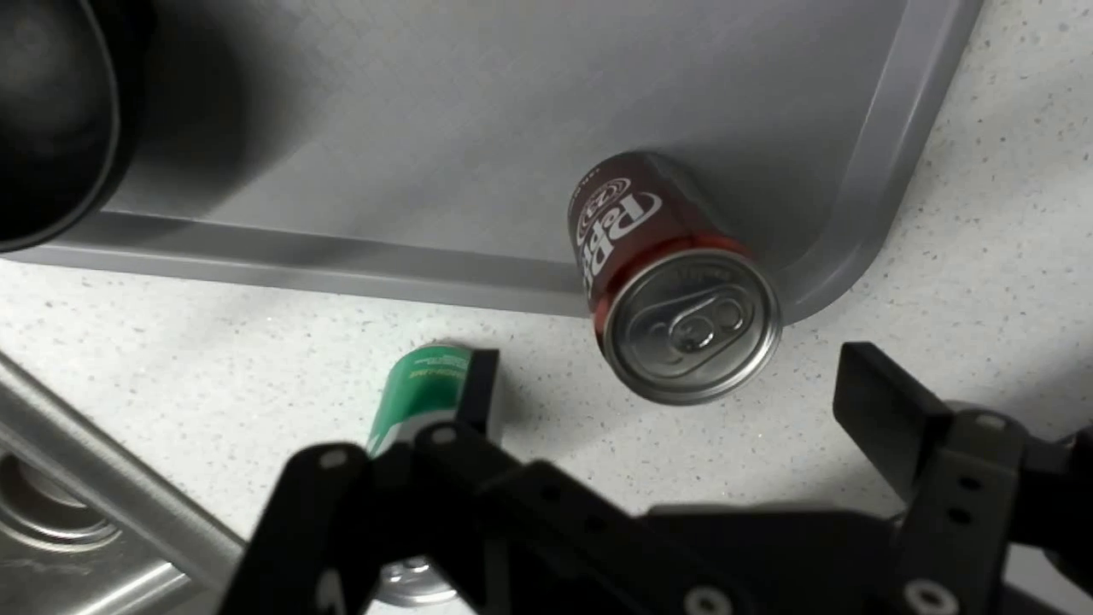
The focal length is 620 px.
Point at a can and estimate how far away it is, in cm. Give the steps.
Pixel: (685, 310)
Edges: (593, 326), (728, 234)
Size in the image = sqrt((728 - 593)^2 + (326 - 234)^2) = 163 px
Real size ≈ 4.8 cm
Distance = focal length * real size / size in the image = 620 * 4.8 / 163 = 18.3 cm
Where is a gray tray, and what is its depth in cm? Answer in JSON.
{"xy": [377, 135], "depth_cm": 25.5}
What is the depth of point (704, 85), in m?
0.26
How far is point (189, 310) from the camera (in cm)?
28.7
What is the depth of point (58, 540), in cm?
51.9
